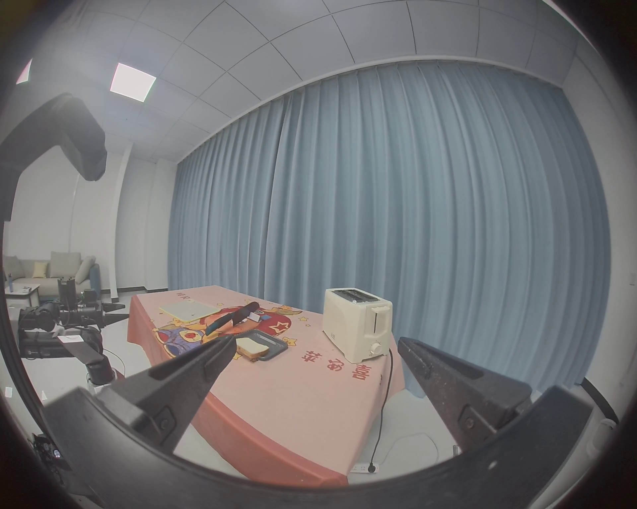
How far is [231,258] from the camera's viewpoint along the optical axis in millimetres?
1801

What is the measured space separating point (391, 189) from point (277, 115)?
1472 millimetres

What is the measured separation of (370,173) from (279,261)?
1020 millimetres

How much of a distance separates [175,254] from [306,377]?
11.624 feet

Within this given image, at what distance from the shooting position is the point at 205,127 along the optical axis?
1960 millimetres

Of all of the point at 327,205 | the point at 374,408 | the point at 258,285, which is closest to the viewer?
the point at 374,408

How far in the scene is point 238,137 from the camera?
1815mm

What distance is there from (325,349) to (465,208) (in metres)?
1.133

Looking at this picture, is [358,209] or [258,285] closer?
[358,209]

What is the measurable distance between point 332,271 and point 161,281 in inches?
146.41

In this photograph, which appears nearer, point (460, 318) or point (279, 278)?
point (460, 318)

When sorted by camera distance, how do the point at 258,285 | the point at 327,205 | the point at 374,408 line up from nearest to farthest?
1. the point at 374,408
2. the point at 327,205
3. the point at 258,285

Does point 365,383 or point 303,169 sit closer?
point 365,383

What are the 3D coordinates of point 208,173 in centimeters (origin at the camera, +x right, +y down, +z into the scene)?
(-163.8, -120.4, 214.5)

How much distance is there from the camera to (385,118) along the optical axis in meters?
1.039

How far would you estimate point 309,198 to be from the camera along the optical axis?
130.7 cm

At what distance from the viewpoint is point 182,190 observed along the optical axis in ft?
8.617

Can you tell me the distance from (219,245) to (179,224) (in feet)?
5.152

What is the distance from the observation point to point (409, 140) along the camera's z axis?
0.991 meters

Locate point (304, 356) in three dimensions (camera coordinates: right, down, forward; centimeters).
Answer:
(-3.9, 27.9, 42.8)

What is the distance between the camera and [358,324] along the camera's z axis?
0.398m

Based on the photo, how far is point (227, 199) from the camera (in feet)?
6.050

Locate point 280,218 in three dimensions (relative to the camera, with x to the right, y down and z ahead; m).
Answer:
(-0.335, -0.308, 1.469)
